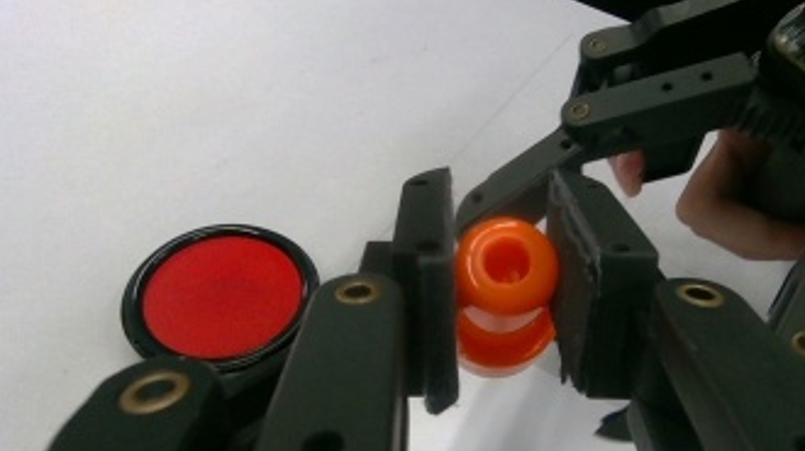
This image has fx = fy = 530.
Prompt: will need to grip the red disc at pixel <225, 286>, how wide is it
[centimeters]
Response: About 5.5 cm across.

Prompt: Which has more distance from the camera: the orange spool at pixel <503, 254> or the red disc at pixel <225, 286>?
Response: That's the red disc.

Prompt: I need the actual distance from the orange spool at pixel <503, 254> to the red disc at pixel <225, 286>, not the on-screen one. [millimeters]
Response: About 138 mm.

